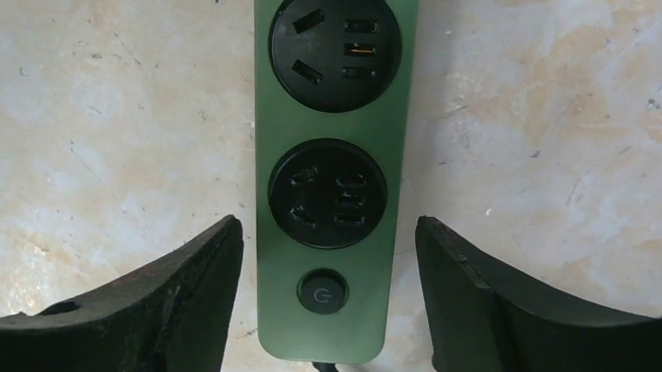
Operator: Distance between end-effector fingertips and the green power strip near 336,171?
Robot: 2.5 centimeters
